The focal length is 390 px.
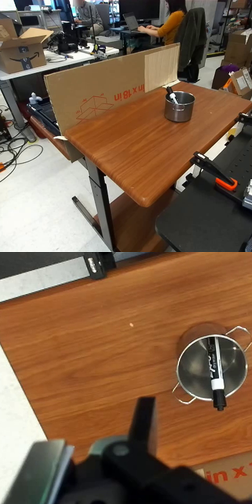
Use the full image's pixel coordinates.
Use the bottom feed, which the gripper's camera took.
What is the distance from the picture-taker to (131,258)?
57.9cm

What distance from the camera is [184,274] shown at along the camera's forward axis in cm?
53.0

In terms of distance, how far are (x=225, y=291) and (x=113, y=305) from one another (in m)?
0.161

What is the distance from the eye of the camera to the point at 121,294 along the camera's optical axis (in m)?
0.553

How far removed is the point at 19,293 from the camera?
4.435 feet

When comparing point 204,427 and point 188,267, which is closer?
point 188,267

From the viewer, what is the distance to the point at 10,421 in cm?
158.0

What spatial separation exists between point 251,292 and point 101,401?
0.938 ft

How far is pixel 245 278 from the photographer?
1.715 ft

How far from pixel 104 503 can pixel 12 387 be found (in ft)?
4.797

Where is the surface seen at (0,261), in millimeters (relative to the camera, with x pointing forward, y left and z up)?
(576, 171, 162)

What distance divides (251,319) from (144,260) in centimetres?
17.5

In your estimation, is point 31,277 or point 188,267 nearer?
point 188,267

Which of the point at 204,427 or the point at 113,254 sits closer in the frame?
the point at 113,254

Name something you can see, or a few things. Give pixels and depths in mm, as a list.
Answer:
- marker (215,367): 528 mm

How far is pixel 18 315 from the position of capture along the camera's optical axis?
582 mm

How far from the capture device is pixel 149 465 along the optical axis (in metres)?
0.106

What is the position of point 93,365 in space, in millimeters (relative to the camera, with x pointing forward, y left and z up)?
(606, 46, 20)
